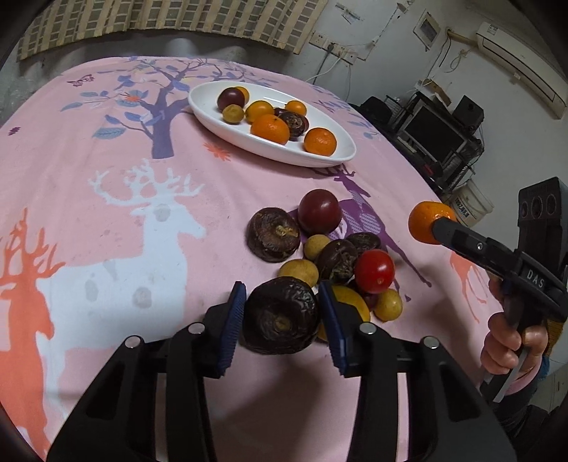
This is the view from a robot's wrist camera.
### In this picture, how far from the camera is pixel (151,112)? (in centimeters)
22.4

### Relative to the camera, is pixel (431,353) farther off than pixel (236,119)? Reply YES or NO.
NO

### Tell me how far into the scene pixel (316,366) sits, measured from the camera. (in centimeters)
12.2

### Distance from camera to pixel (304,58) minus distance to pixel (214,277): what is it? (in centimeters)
75.3

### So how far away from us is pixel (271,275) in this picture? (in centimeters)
15.4

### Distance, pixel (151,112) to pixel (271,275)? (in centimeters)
26.6

